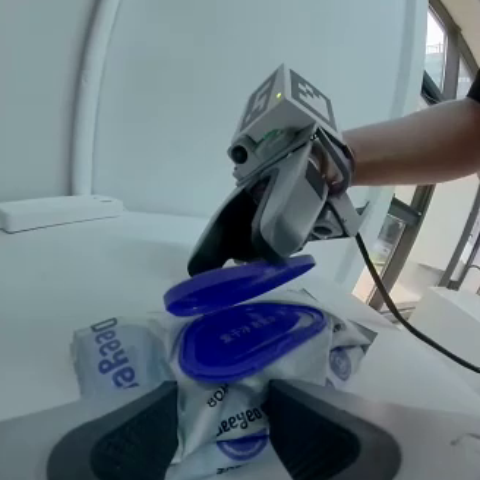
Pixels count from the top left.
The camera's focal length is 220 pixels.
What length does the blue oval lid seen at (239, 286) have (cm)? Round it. close to 9 centimetres
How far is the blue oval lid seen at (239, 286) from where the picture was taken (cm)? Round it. About 12 centimetres from the camera.
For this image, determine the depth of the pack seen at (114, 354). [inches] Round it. The camera is 4 inches from the pack seen at (114, 354).
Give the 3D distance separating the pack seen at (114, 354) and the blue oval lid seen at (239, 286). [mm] It comes to 76 millimetres.
